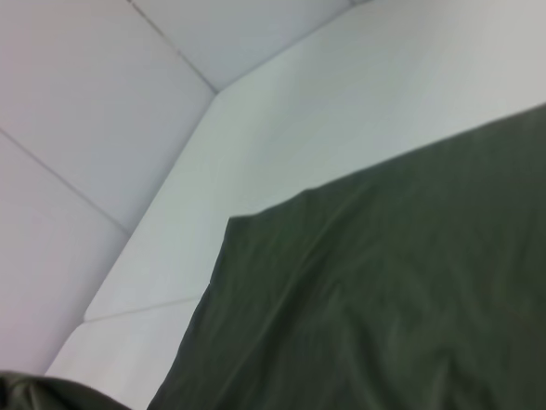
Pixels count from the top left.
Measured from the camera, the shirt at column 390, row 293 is 45.2 cm away.
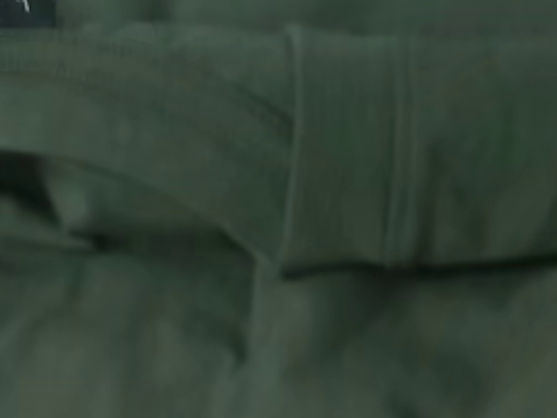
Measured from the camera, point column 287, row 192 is 30.1 cm away.
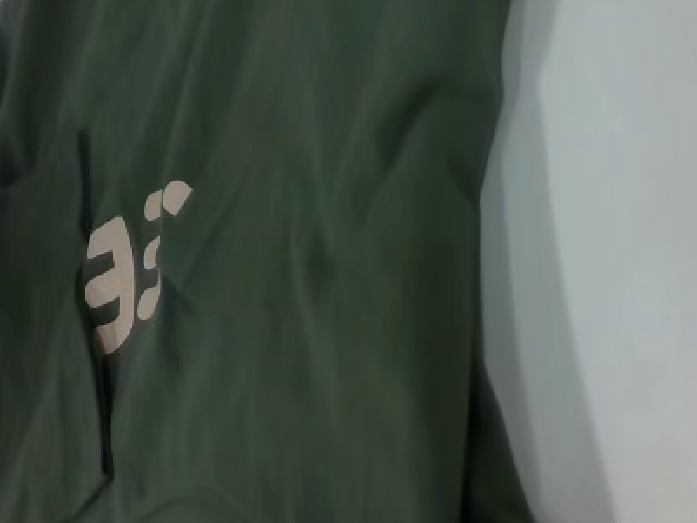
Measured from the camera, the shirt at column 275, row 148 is 34.1 cm away.
